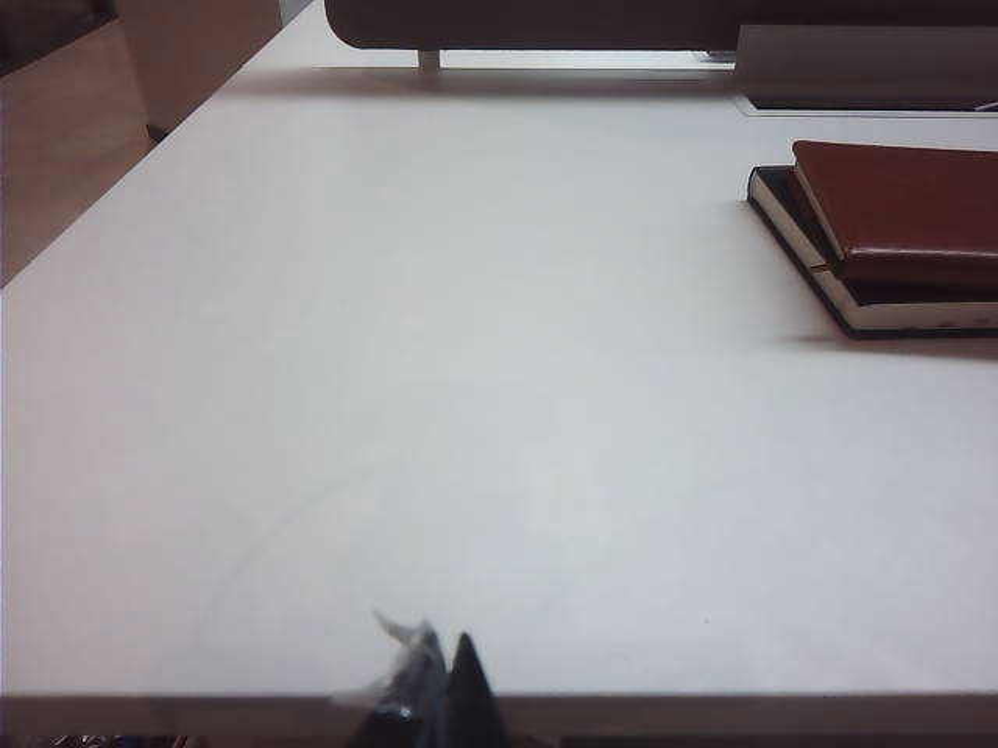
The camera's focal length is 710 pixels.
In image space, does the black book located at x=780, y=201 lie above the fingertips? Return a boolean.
True.
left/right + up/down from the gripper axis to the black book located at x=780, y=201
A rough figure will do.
17 centimeters to the right, 4 centimeters down.
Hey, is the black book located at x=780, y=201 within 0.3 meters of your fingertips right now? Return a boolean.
False
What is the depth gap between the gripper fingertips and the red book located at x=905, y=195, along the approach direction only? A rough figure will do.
Approximately 34 centimeters.
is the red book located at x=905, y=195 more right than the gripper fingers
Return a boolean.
True
